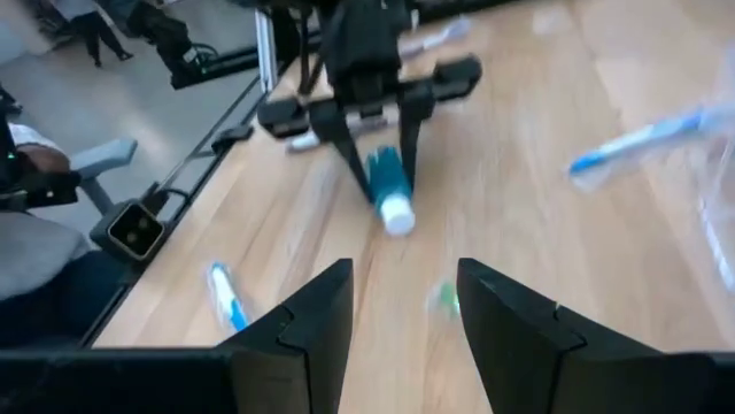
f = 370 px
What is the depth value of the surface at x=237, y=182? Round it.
17 in
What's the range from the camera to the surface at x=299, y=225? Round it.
13 in
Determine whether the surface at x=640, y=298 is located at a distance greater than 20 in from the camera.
no
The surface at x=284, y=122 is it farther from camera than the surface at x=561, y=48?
no
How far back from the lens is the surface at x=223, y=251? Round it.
13 in
